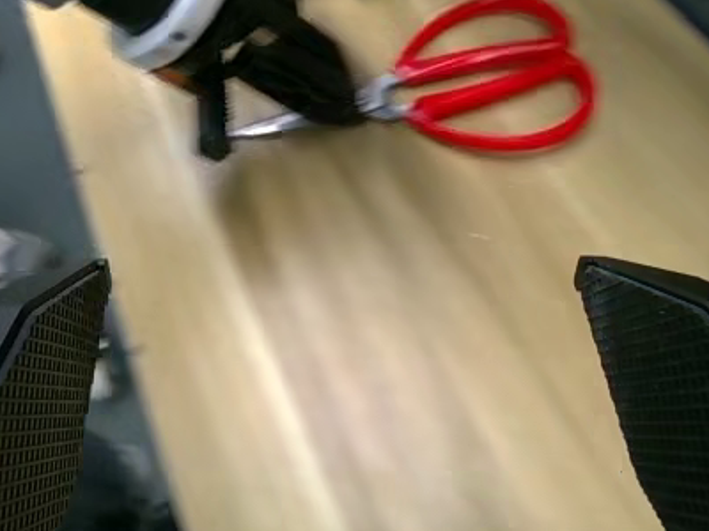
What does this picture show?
A black robotic gripper holds a pair of red-handled scissors by the blades over a light wooden surface, with the dark jaws of another gripper at the left and right edges.
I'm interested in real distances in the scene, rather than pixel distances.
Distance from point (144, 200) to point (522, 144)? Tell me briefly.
About 16.9 cm apart.
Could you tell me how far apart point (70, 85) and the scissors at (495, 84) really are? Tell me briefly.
21.4 cm
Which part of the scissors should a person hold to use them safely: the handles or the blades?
Handles
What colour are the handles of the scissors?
The handles of the scissors are red.
